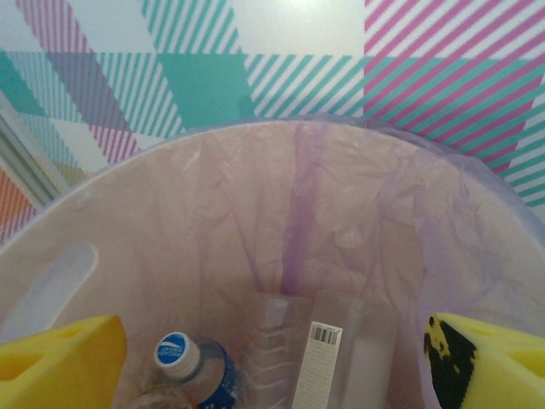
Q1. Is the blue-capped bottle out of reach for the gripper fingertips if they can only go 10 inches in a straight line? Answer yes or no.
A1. No

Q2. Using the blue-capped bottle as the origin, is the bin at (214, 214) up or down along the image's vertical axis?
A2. Up

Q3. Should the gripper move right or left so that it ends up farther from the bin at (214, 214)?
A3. Right

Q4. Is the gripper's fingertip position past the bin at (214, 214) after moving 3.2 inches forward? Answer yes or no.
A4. No

